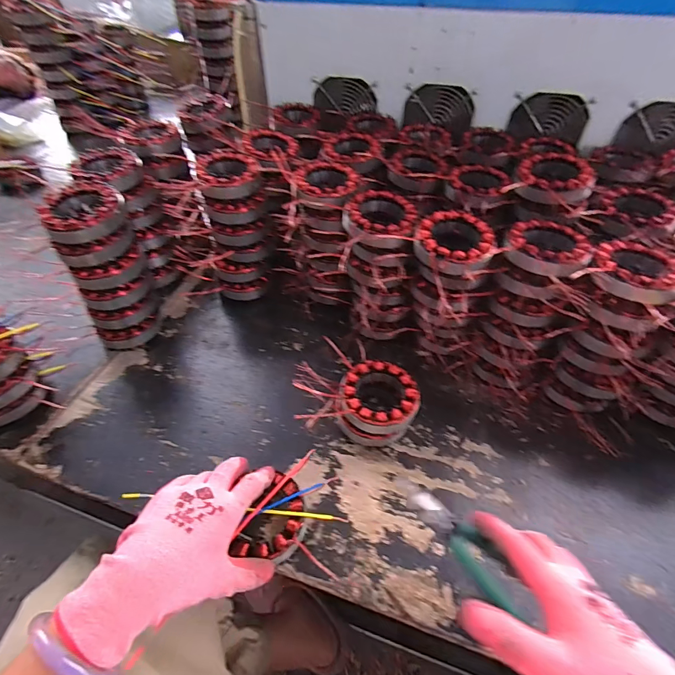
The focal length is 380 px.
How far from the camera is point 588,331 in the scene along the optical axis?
414mm

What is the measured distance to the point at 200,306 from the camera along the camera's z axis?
597 millimetres

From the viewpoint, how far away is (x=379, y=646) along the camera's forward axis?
0.75 meters

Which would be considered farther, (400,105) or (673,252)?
(400,105)

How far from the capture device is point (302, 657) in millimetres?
570

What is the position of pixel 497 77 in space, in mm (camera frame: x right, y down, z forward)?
(240, -391, 570)

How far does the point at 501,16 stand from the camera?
0.52 meters

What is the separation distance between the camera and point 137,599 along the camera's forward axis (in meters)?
0.24

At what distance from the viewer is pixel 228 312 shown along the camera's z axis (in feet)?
1.96

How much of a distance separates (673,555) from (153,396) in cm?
59.2

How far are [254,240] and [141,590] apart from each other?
1.386 feet

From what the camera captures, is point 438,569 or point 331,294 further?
point 331,294

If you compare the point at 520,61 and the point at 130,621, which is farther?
the point at 520,61

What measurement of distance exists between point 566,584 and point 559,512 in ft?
0.59

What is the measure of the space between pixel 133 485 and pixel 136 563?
0.556ft

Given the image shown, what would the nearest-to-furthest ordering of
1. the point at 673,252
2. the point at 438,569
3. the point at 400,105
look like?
1. the point at 438,569
2. the point at 673,252
3. the point at 400,105

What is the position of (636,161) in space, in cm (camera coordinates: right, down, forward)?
(42.9, -25.2, 54.5)

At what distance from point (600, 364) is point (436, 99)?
18.59 inches

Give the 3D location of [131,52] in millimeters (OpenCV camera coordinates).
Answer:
(-555, -769, 1026)

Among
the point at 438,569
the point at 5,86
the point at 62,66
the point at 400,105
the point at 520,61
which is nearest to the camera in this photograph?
the point at 438,569

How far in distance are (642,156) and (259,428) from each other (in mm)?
658

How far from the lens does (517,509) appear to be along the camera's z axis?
403 mm

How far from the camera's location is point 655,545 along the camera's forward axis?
0.38 meters
